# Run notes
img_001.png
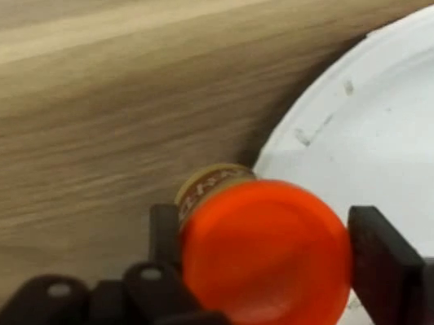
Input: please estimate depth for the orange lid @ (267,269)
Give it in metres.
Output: ~0.163 m
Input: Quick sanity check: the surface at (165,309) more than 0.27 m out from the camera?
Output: No
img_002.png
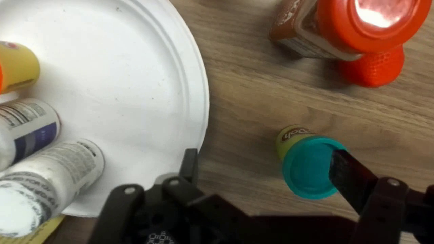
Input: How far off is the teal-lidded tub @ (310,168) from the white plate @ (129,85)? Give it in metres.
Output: ~0.164 m
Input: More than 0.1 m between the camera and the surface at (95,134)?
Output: Yes
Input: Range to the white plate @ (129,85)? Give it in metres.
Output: ~0.217 m
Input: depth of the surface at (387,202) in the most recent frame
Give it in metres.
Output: ~0.094 m
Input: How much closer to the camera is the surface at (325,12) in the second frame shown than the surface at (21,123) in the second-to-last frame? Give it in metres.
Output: 0.131 m
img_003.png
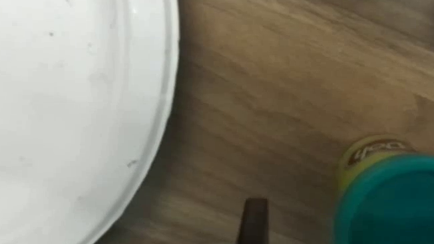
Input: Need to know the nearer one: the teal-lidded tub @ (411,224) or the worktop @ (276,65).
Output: The teal-lidded tub
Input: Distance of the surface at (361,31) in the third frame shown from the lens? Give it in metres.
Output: ~0.183 m
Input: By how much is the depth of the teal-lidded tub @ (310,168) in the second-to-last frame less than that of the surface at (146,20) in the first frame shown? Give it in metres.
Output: 0.052 m
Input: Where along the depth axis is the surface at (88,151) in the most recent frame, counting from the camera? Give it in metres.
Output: ~0.193 m
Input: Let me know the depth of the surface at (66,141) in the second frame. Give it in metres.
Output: ~0.218 m
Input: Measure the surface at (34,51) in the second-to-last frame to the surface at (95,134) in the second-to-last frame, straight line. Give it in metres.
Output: ~0.083 m
